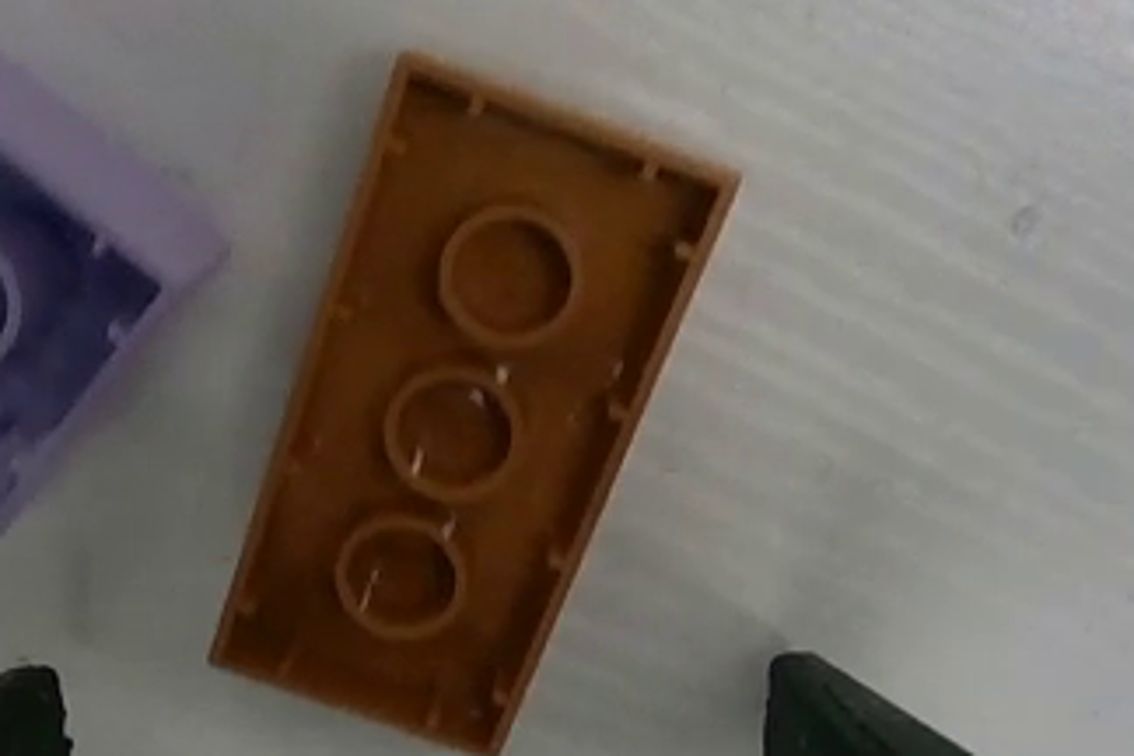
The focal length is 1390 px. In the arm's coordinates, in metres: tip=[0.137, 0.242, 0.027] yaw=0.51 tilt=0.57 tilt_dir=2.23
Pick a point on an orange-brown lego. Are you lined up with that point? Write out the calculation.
Orange-brown lego: at (519, 257)
Spot straight below the gripper: (413, 689)
Offset right in the picture ≈ 0.012 m
Offset up in the picture ≈ 0.047 m
Picture right, in the arm's axes = (cos(yaw), sin(yaw)) = (cos(0.51), sin(0.51)) = (0.873, 0.488)
Picture up, in the arm's axes = (-sin(yaw), cos(yaw)) = (-0.488, 0.873)
Move = offset right * picture right + offset up * picture up = 0.012 * (0.873, 0.488) + 0.047 * (-0.488, 0.873) = (-0.012, 0.047) m
New position = tip + move = (0.137, 0.242) + (-0.012, 0.047) = (0.125, 0.289) m
Length of the move = sqrt((-0.012)^2 + 0.047^2) = 0.049 m
Lined up (within 0.02 m)? 0.049 >= 0.02, so no
